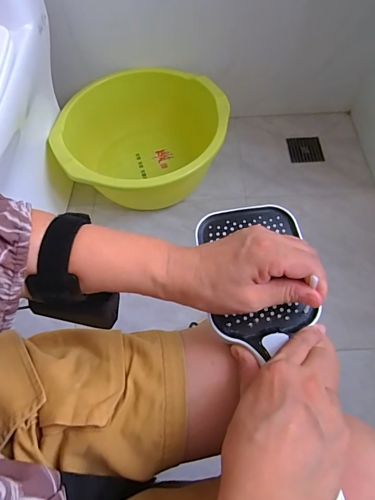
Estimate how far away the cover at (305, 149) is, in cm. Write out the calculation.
Opposite edges: (288, 149), (322, 149)
Physical size ≈ 10.0 cm
Apparent size = 322 − 288 = 34 px
Focal length ≈ 350 px
Depth = focal length × physical size / apparent size = 350 × 10.0 / 34 = 102.9 cm
